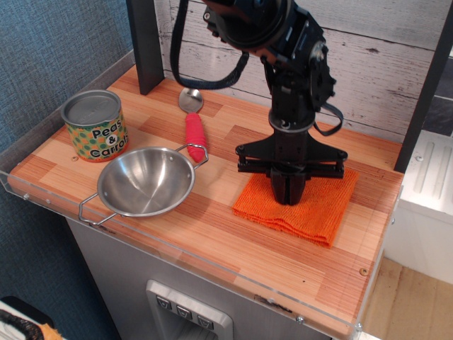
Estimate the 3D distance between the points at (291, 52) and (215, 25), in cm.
5.3
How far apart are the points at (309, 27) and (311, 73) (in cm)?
3.8
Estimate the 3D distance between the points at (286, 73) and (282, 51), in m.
0.037
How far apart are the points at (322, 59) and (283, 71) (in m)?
0.030
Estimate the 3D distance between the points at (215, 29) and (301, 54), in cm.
5.9
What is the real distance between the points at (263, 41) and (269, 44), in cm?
0.6
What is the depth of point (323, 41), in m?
0.307
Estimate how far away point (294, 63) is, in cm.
28.5
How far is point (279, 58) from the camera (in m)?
0.279
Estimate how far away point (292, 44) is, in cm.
28.6
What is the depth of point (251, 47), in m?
0.251
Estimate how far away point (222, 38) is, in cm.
28.7
